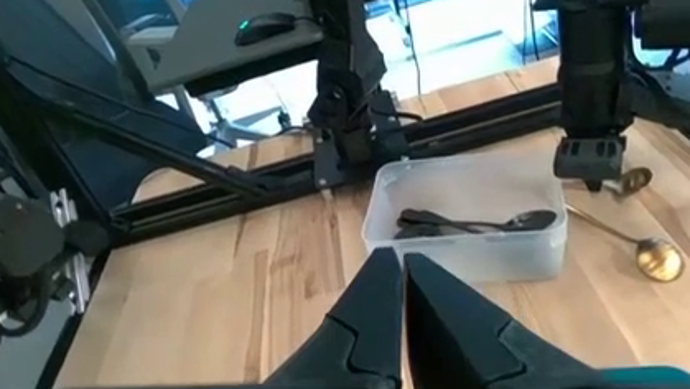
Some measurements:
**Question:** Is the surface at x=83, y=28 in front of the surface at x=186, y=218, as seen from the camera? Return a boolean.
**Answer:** false

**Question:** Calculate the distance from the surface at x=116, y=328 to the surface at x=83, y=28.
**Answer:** ~1695 mm

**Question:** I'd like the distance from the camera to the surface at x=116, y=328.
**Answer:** ~598 mm

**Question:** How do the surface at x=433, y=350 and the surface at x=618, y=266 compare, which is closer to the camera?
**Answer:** the surface at x=433, y=350

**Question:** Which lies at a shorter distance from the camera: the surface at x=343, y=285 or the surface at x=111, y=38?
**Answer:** the surface at x=343, y=285

